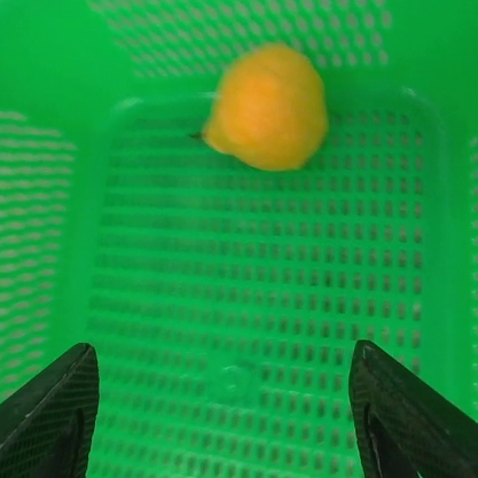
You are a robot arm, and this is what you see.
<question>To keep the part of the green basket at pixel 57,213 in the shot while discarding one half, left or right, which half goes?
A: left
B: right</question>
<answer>B: right</answer>
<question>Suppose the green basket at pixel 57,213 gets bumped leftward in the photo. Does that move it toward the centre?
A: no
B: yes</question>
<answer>A: no</answer>
